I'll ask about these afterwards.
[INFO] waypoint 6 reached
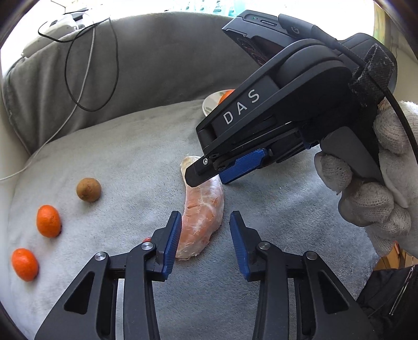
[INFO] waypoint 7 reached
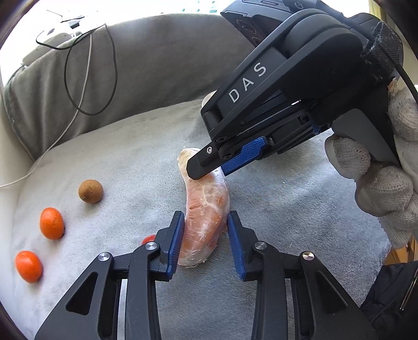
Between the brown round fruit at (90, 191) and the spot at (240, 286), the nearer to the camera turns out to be the spot at (240, 286).
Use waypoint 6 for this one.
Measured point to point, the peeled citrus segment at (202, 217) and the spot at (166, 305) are 0.080 metres apart.
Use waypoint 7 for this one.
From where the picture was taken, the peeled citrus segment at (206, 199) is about 0.119 metres away.
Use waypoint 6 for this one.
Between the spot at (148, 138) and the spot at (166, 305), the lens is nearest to the spot at (166, 305).
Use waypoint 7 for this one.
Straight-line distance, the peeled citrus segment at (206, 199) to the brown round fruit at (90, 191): 0.124 metres.
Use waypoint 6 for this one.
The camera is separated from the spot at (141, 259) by 0.066 metres.
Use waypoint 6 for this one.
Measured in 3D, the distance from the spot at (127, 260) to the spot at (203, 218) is 0.070 metres.
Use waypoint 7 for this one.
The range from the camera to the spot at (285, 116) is 0.073 metres.
